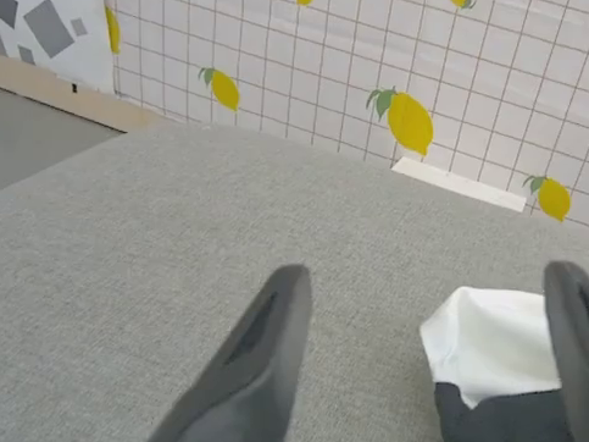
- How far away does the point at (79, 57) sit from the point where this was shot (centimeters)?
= 124.7
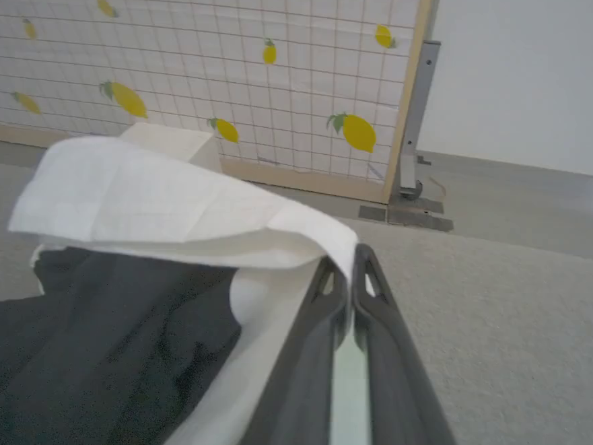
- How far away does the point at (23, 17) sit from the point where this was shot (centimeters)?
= 82.1
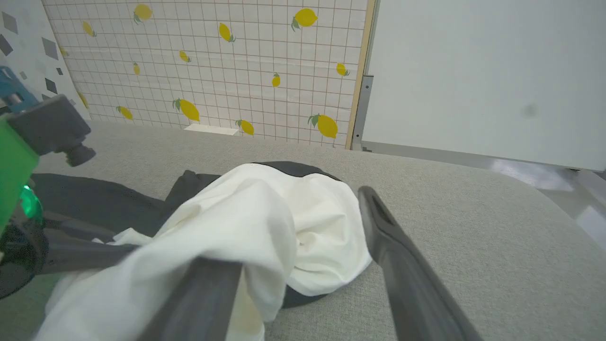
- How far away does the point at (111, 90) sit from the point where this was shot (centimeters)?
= 103.6
